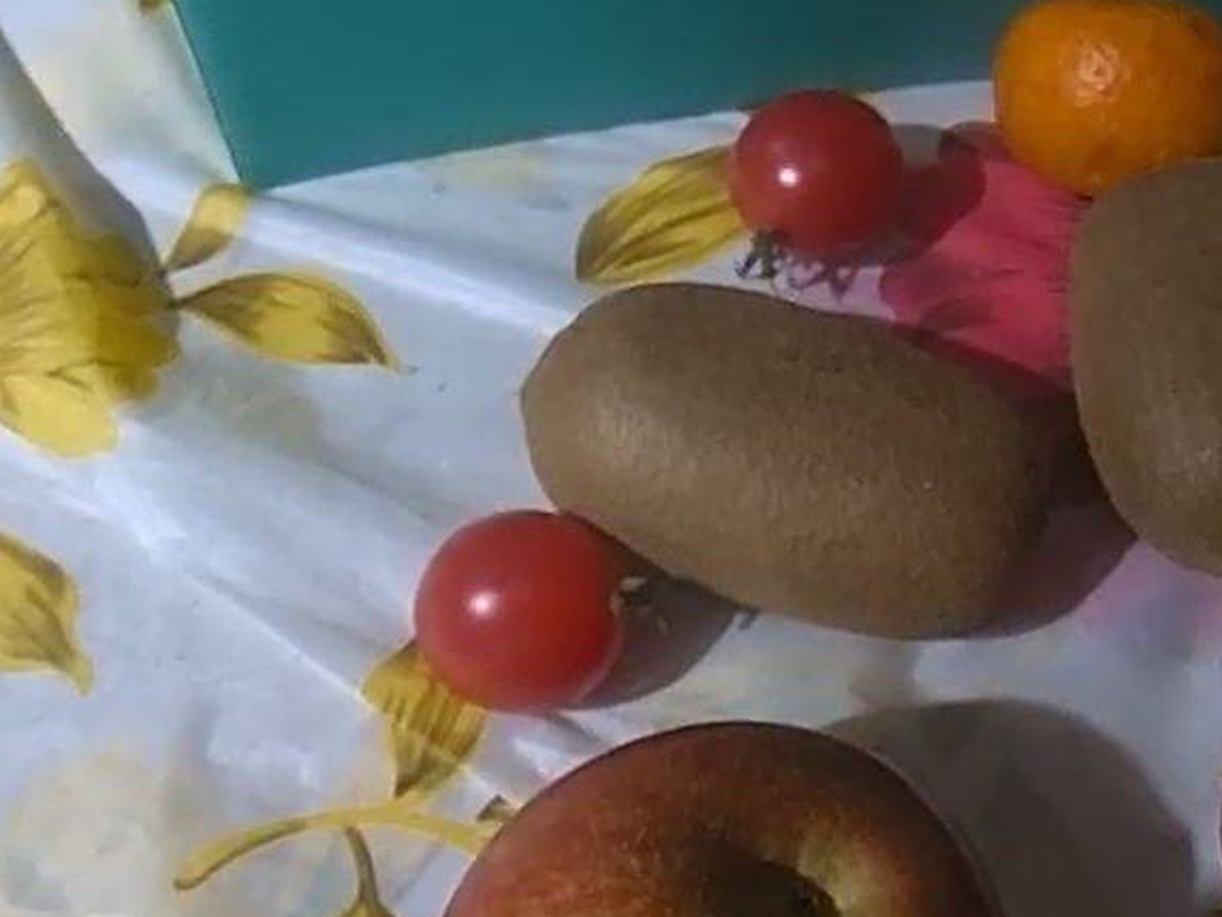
### If you numbered the red cherry tomato at (515, 605) and the orange at (1107, 84) from left to right, which would get number 1: the orange at (1107, 84) or the red cherry tomato at (515, 605)?
[A] the red cherry tomato [B] the orange
[A]

### Right or left: which direction should I push the orange at (1107, 84) to widen its gap from the photo's centre line?
[A] left [B] right
[B]

### If someone viewed this photo upside down, would the red cherry tomato at (515, 605) look higher than the orange at (1107, 84) to them?
[A] no [B] yes
[B]

